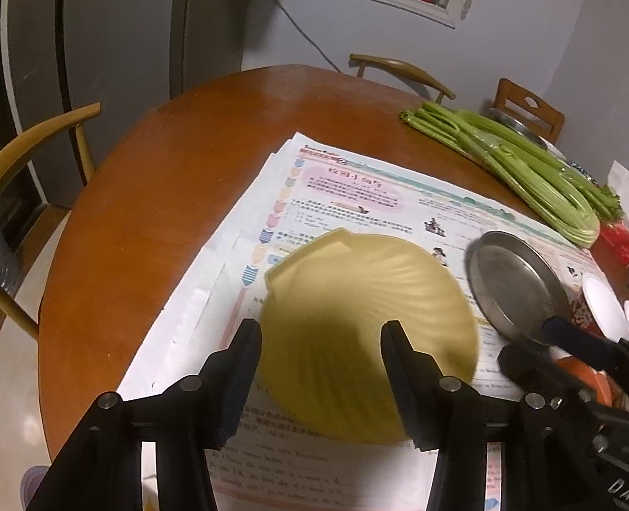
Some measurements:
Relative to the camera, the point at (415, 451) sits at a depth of 6 inches.
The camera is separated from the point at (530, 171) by 15 inches.
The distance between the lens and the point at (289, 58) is 46 inches.
